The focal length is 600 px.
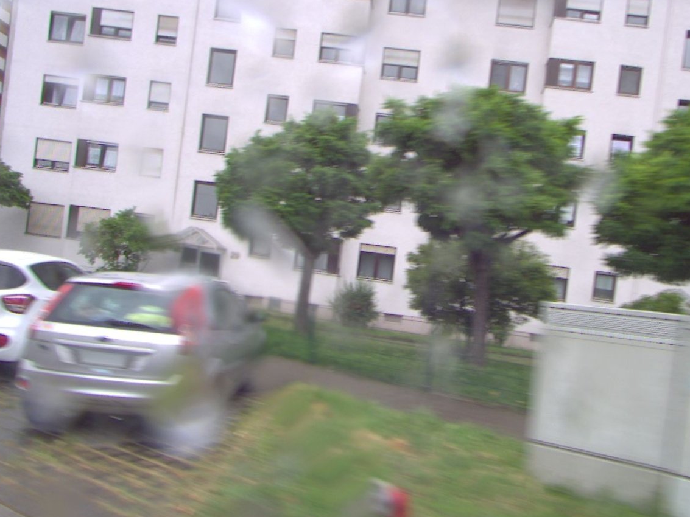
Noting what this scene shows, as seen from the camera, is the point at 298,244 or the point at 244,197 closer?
the point at 244,197

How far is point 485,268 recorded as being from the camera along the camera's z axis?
35.6ft

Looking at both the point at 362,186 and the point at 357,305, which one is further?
the point at 357,305

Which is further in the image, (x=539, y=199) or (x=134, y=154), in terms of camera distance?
(x=134, y=154)

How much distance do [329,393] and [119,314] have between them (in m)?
3.18

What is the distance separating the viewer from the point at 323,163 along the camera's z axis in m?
13.1

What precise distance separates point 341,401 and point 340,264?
62.3ft

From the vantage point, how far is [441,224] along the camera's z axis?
9.81 meters

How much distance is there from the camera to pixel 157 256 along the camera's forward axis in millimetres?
26443

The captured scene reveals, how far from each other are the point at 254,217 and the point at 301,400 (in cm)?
584

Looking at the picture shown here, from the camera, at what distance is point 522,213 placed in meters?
9.03

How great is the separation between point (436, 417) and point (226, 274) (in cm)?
2042

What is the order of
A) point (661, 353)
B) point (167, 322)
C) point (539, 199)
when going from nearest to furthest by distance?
point (661, 353) < point (167, 322) < point (539, 199)

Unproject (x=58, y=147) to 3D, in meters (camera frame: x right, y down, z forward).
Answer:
(-12.62, -4.66, 28.60)

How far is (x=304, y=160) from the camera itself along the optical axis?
510 inches

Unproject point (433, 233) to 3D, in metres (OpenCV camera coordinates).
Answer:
(1.68, -0.46, 11.30)

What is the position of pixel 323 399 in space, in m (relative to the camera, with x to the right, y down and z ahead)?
(-0.26, 1.67, 7.32)

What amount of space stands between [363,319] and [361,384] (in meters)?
13.9

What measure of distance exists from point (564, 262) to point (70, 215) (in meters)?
21.1

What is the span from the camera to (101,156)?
27.4 metres

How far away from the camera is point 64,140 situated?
2853cm

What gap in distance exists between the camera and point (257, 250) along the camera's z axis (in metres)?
26.4

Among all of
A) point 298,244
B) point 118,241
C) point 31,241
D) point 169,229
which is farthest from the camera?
point 31,241
